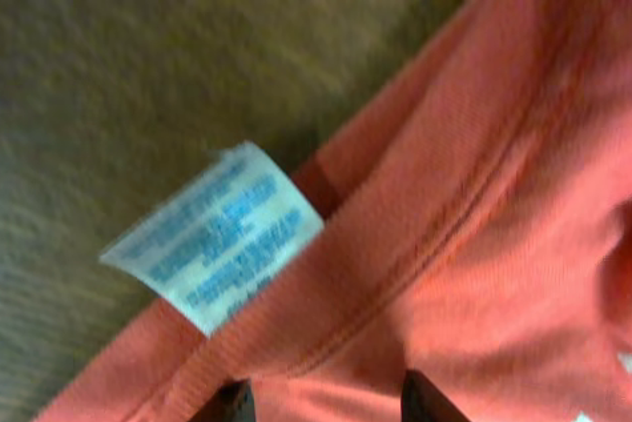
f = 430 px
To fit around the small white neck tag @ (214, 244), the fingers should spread 1.4 inches.
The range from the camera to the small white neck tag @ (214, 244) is 3.4 inches.
